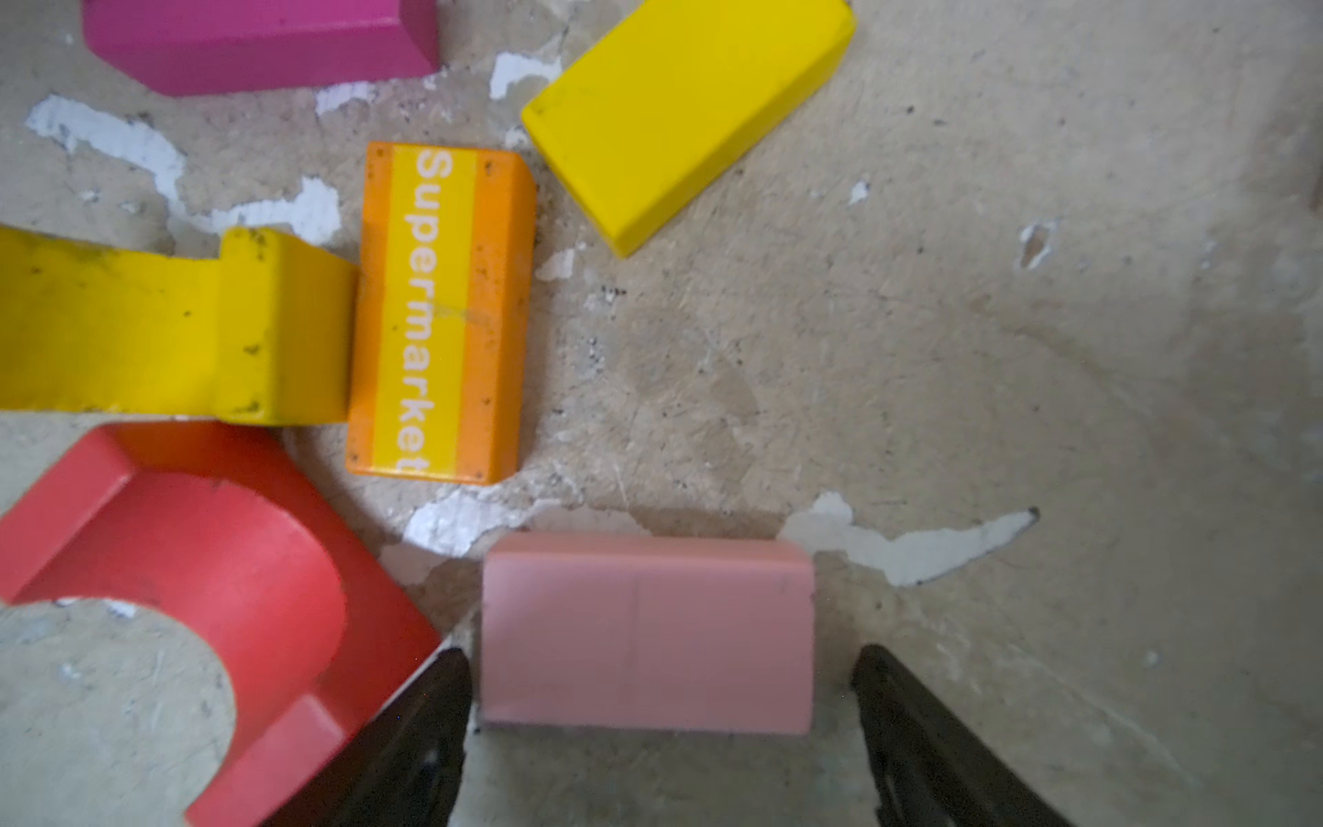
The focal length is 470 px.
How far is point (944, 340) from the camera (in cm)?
9.8
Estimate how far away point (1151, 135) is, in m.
0.10
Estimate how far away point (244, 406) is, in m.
0.07
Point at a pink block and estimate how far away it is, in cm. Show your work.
Position in the image: (641, 632)
Endpoints: (482, 627), (812, 639)
Apparent span = √((812 − 482)² + (639 − 627)²) = 330 px
True span ≈ 6.0 cm
Depth = focal length × true span / apparent span = 470 × 6.0 / 330 = 8.5 cm
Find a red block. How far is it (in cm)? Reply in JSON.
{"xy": [176, 518], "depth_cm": 7.9}
